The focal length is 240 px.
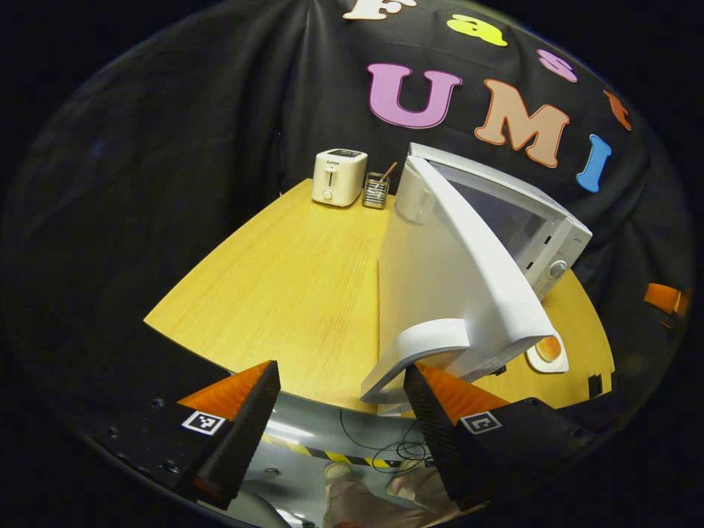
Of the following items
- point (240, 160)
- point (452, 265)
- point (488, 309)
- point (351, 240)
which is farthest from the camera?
point (240, 160)

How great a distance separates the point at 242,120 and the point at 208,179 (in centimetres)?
26.4

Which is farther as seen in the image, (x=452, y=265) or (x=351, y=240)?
(x=351, y=240)

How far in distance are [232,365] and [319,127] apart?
86.9cm

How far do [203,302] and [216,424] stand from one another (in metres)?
0.328

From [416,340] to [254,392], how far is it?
9.3 centimetres

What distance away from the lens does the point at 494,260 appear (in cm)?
11.7

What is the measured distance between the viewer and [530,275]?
403 mm

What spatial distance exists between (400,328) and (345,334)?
0.121 meters

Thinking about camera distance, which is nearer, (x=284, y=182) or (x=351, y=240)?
(x=351, y=240)

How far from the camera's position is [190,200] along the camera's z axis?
18.16 inches

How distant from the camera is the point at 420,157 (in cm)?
33.7

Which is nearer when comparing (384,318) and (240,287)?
(384,318)

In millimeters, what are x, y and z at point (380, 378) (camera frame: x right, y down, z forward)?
(21, 93, 148)

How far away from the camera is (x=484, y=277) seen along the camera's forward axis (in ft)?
0.358

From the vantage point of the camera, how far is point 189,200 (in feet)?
1.503

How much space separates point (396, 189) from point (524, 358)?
73.7 cm

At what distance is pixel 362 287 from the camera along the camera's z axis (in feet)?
1.370

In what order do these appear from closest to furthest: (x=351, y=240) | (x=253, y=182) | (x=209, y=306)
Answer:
(x=209, y=306), (x=351, y=240), (x=253, y=182)

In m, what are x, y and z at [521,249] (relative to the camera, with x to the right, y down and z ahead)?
(0.372, -0.038, 0.418)

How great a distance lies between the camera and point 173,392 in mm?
509

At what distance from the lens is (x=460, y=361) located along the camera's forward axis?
0.363 ft

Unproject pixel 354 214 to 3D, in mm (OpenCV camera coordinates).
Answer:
(8, -159, 649)
